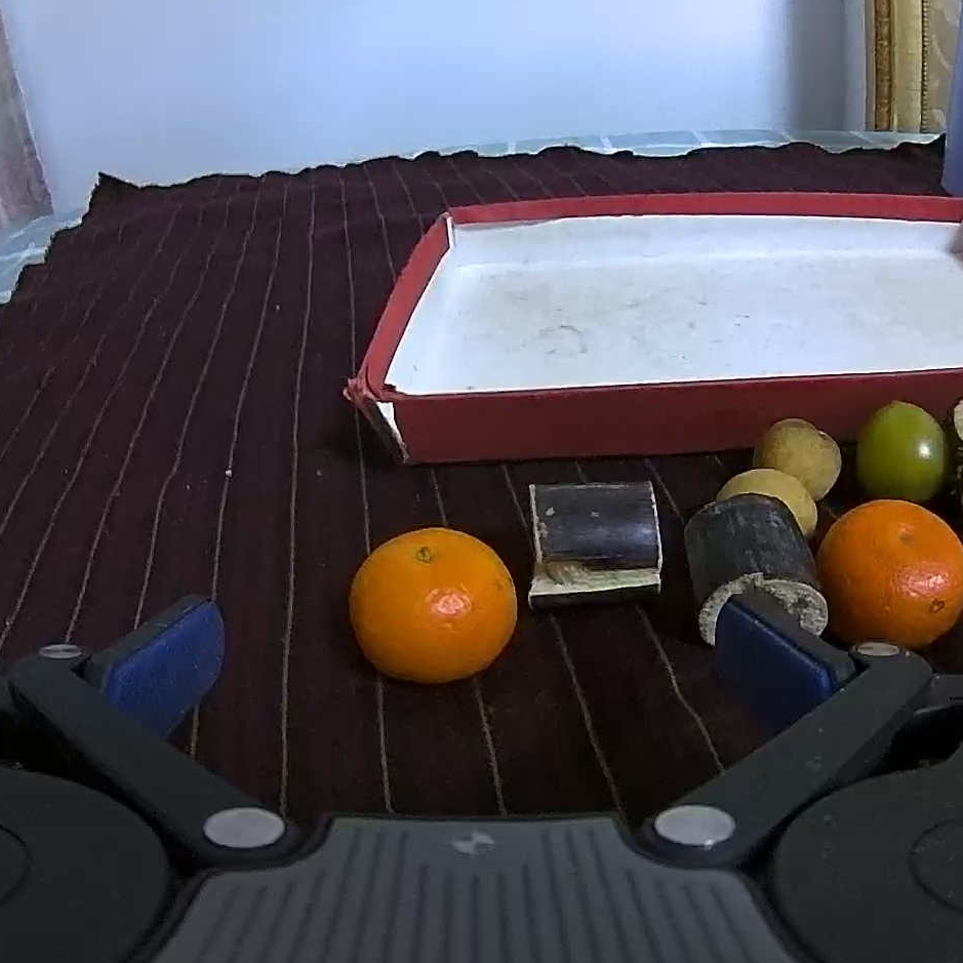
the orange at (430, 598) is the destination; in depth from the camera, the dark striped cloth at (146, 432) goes closer
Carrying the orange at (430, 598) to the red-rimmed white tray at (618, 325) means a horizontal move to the right in the frame.
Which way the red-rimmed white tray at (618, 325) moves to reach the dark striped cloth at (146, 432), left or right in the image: left.
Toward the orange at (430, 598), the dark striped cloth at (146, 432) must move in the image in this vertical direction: down.
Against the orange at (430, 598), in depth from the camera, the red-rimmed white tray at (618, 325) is farther.
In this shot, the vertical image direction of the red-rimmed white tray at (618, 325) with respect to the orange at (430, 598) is up.
